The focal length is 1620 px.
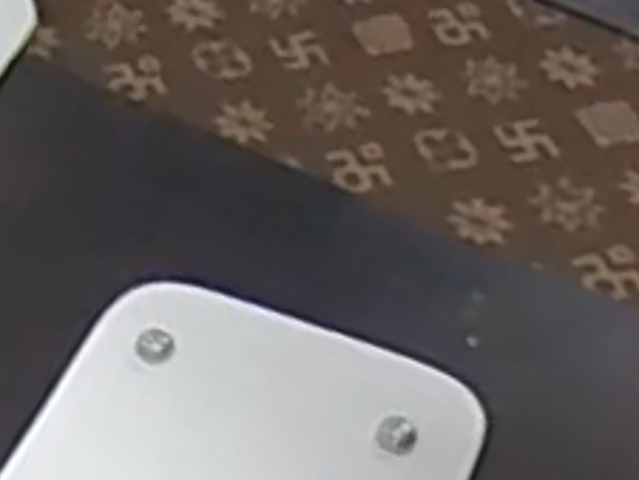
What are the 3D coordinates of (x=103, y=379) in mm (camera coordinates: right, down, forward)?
(-64, 41, 476)

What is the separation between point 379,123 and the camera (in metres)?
0.592

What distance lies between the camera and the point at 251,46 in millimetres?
615

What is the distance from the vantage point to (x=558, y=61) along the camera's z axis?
62.3 centimetres

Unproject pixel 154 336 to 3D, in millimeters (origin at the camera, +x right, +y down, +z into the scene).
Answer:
(-50, 29, 489)

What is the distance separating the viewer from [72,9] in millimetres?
616

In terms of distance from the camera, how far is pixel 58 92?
583 millimetres

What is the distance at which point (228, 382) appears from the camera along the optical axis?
48.4 cm

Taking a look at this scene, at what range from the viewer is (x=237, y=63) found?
1.995ft

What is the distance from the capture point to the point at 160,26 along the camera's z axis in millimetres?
616

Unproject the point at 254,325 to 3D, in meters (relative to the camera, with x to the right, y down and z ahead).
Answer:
(-0.020, 0.026, 0.501)

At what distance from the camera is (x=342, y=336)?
0.503m
